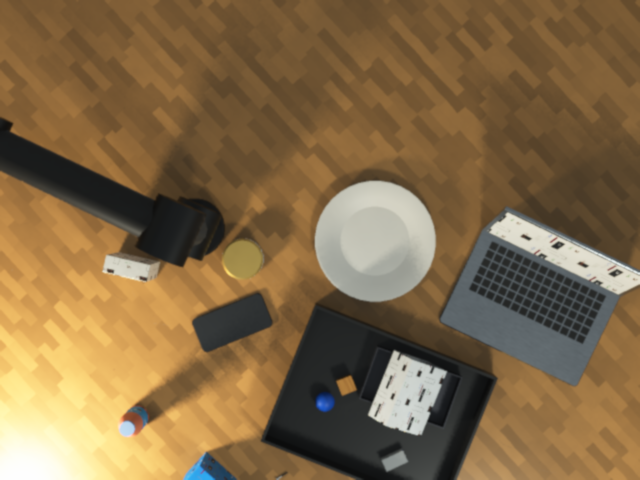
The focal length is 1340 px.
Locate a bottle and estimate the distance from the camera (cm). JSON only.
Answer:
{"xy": [133, 421], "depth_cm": 266.4}

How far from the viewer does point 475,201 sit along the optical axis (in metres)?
2.786

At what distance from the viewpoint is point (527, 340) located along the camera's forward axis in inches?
109.47

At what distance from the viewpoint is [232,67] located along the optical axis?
2780 mm

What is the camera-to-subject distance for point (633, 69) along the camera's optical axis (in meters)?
2.780

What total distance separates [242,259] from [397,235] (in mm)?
326

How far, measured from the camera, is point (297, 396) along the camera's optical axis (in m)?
2.792

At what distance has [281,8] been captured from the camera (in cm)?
277.7

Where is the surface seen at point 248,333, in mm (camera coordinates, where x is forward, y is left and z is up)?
(2784, 149, -195)

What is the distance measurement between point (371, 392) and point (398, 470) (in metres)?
0.174

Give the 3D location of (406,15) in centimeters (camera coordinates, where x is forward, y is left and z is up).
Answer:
(277.7, -18.0, 46.6)

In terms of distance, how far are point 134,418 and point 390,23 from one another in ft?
3.163

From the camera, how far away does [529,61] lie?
2779mm

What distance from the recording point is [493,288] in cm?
277.7

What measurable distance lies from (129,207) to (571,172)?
3.188 ft

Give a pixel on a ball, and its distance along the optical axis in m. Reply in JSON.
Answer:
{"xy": [324, 401], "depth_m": 2.753}
